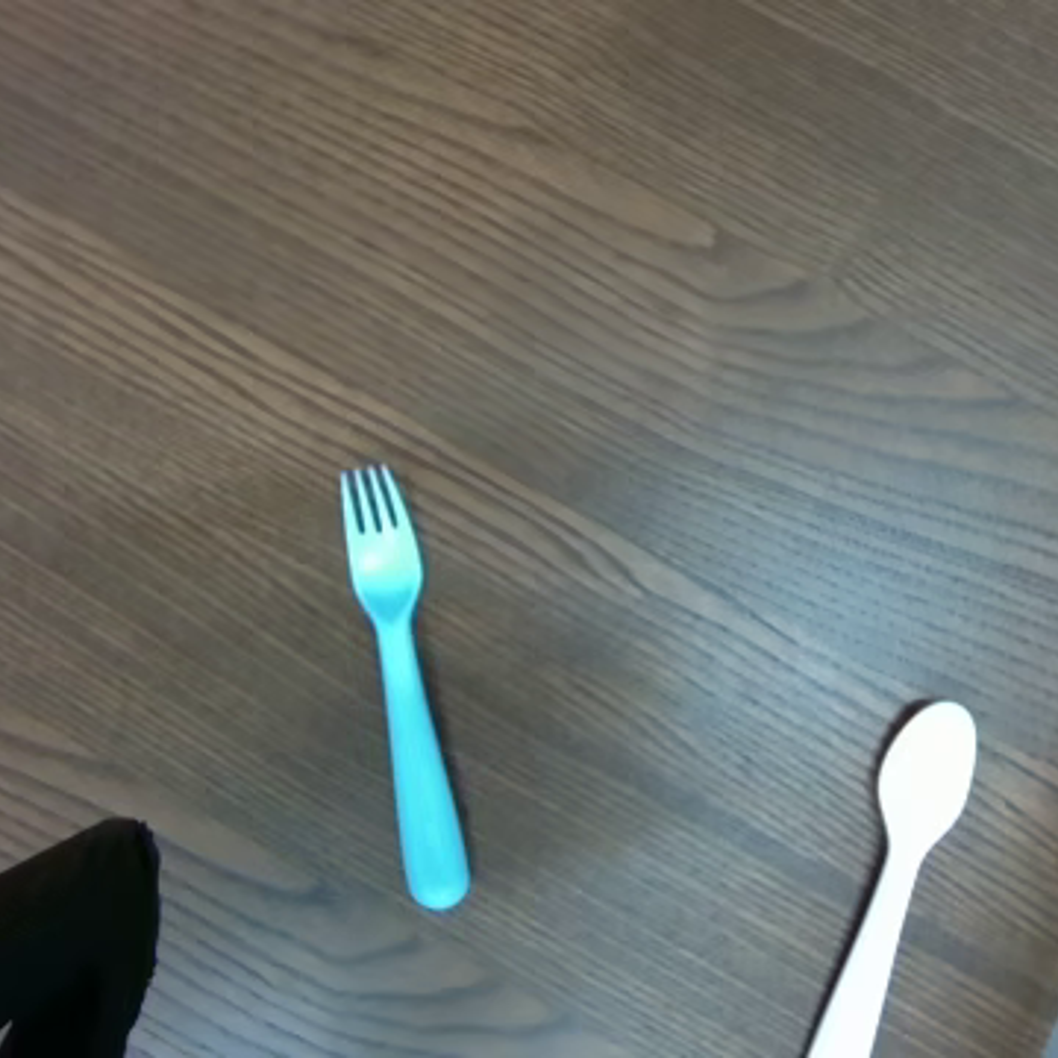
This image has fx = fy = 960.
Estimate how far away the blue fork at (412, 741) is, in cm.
34.2
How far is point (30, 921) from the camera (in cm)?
7.5
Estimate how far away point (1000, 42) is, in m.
0.379
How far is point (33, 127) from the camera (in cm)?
35.9
